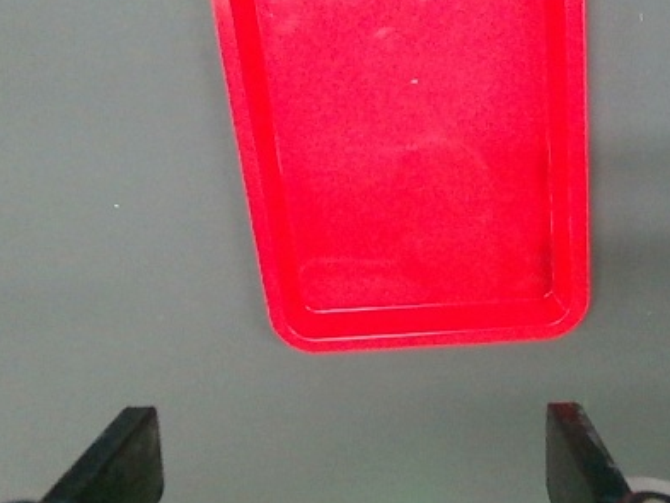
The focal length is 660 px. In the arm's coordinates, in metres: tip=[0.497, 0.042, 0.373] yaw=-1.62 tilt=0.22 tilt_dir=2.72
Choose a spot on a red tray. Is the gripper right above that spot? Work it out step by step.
Red tray: pixel (410, 123)
Spot straight below the gripper: (421, 140)
Offset right in the image ~ -0.009 m
Offset up in the image ~ 0.015 m
Image right, in the arm's axes = (cos(yaw), sin(yaw)) = (cos(-1.62), sin(-1.62)) = (-0.049, -0.999)
Image up, in the arm's axes = (-sin(yaw), cos(yaw)) = (0.999, -0.049)
Move = offset right * image right + offset up * image up = -0.009 * (-0.049, -0.999) + 0.015 * (0.999, -0.049) = (0.015, 0.008) m
New position = tip + move = (0.497, 0.042) + (0.015, 0.008) = (0.512, 0.050) m
Length of the move = sqrt(0.015**2 + 0.008**2) = 0.017 m
Lined up (within 0.02 m)? 0.017 < 0.02, so yes
